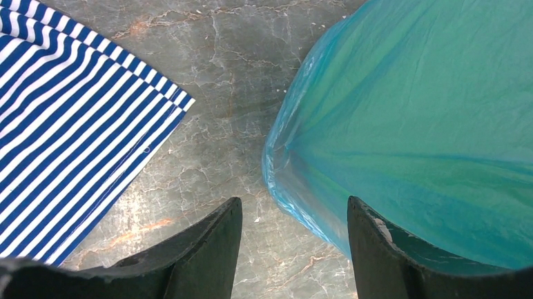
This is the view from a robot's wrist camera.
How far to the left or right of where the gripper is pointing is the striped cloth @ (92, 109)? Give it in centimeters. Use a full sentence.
The horizontal offset in the image from the tool tip to the striped cloth is 16.0 cm to the left.
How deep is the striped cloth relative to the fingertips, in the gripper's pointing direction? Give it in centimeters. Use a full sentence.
The gripper's remaining advance to be level with the striped cloth is 10.4 cm.
